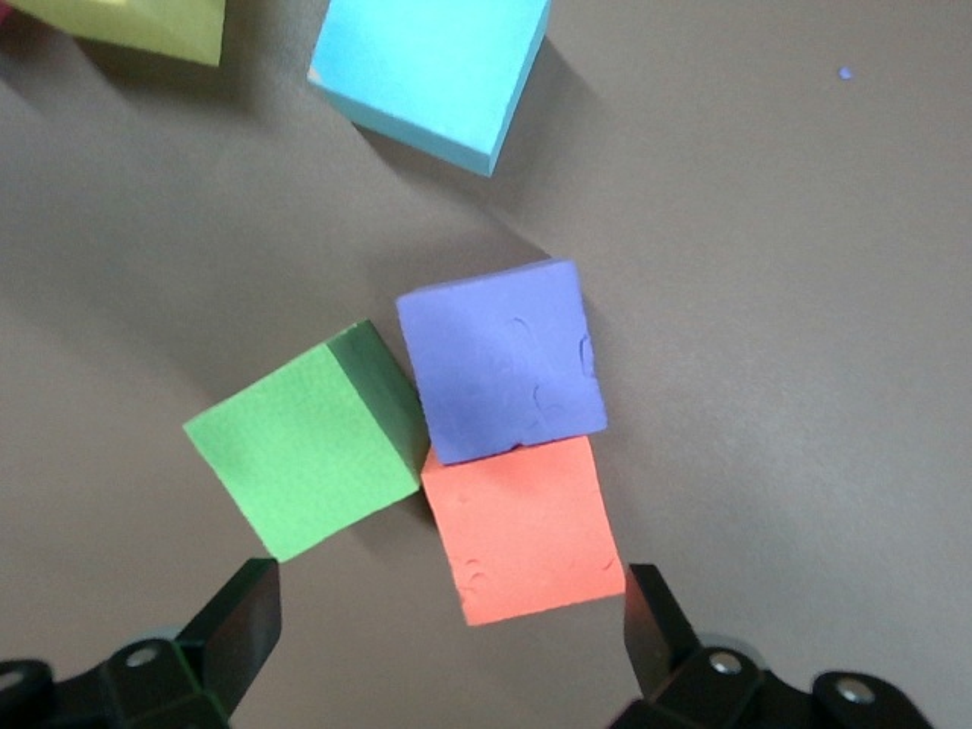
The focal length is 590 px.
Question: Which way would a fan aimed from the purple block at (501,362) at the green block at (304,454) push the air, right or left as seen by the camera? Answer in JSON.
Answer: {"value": "left"}

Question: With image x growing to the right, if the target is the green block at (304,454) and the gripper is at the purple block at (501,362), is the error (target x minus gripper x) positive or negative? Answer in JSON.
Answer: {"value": "negative"}

